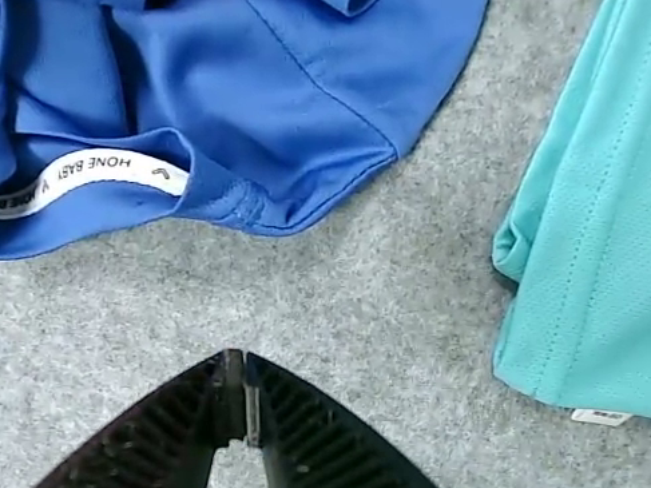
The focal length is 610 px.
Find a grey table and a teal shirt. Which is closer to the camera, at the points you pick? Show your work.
Grey table: at (12, 344), depth ≈ 21.5 cm
Teal shirt: at (614, 209), depth ≈ 15.8 cm
Depths: 15.8 < 21.5
Answer: teal shirt
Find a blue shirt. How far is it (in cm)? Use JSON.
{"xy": [201, 87], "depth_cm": 17.6}
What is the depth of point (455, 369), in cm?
18.9
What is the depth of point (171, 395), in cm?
11.9
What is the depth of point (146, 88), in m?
0.180
